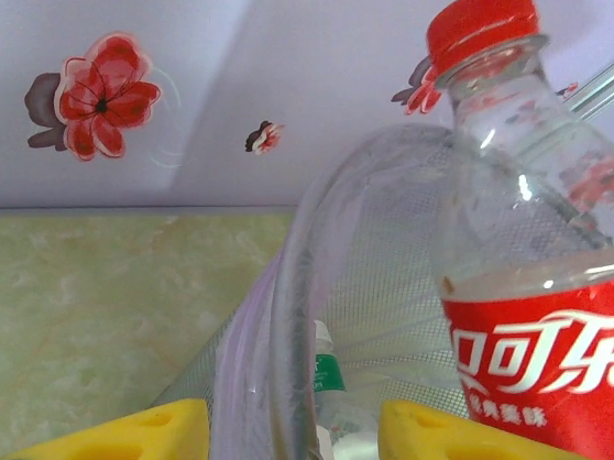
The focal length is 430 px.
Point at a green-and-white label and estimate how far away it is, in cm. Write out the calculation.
Location: (328, 376)
Endpoints: (329, 354), (329, 390)
Span in pixels = 390 - 354 = 36 px
Real span ≈ 2.5 cm
Distance from the camera = focal length · real span / span in pixels = 430 · 2.5 / 36 = 29.9 cm
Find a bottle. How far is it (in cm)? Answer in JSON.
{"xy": [348, 429], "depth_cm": 31.5}
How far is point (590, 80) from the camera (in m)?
0.568
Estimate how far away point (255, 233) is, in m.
0.488
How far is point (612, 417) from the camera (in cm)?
12.8
